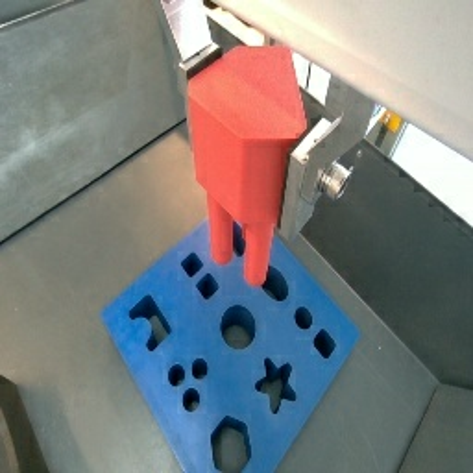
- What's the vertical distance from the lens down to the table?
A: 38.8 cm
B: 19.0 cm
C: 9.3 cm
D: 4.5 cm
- A
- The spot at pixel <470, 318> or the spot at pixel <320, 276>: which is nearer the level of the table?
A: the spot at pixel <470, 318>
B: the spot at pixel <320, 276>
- B
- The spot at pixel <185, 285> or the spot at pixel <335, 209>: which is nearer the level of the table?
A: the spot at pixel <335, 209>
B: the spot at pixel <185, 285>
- B
